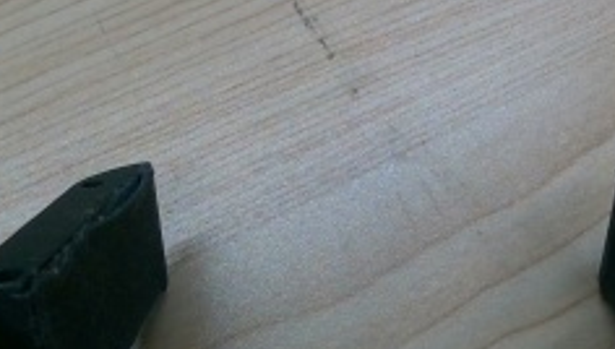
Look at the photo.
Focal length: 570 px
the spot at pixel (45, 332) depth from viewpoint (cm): 6.1
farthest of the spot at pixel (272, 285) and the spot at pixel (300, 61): spot at pixel (300, 61)
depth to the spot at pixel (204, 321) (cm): 9.6
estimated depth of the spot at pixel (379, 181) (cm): 10.8
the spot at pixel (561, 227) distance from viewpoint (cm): 10.1
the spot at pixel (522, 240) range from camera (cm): 10.1
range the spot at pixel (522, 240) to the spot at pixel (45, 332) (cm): 7.8
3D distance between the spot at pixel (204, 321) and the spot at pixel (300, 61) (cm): 5.7
